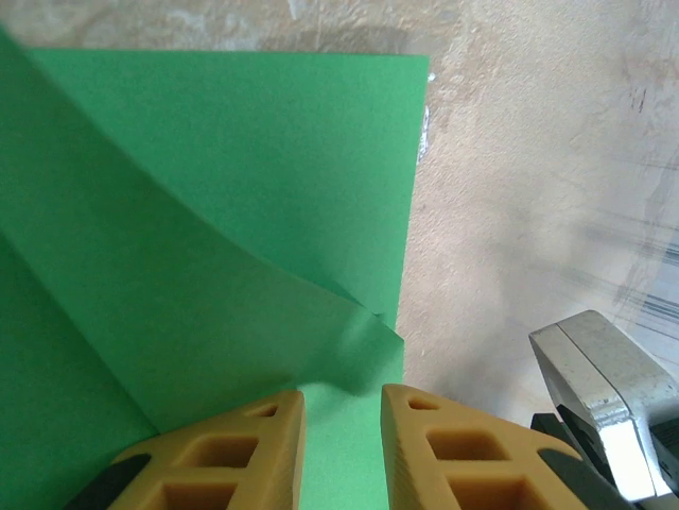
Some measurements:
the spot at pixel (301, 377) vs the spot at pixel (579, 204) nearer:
spot at pixel (301, 377)
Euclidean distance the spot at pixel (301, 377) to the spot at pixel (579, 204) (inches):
7
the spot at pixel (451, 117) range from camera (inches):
4
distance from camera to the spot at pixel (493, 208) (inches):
5
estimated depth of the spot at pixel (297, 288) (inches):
3
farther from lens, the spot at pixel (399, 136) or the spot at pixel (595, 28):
spot at pixel (595, 28)
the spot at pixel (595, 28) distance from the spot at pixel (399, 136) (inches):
4
